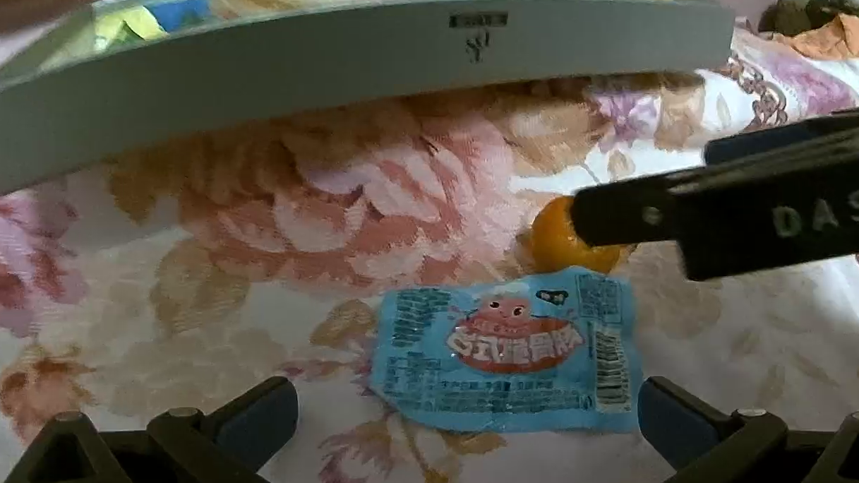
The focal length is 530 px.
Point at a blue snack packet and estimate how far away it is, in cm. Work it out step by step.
Location: (538, 352)
Endpoints: (376, 350), (634, 349)
Size in the image = √((634 − 376)² + (350 − 349)²) = 258 px
Physical size ≈ 8.4 cm
Distance = focal length × physical size / size in the image = 530 × 8.4 / 258 = 17.3 cm
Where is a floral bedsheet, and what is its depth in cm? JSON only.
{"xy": [130, 289], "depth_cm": 17.6}
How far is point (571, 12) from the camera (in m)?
0.184
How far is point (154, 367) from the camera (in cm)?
15.7
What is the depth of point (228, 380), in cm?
15.8
